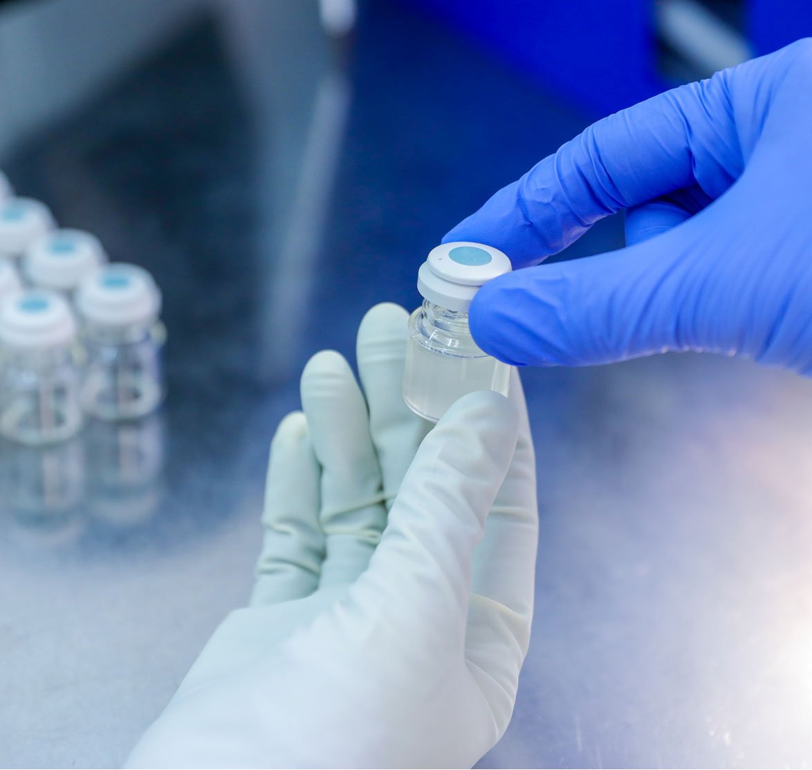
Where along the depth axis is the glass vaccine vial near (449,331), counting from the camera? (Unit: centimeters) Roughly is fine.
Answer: 32 centimeters
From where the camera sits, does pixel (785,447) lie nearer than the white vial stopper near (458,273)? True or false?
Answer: false
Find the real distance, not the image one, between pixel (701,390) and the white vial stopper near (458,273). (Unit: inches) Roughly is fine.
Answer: 6 inches
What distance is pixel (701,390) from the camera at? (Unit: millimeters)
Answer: 433 millimeters
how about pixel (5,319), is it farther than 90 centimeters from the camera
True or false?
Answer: false
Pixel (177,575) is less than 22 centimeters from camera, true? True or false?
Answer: false
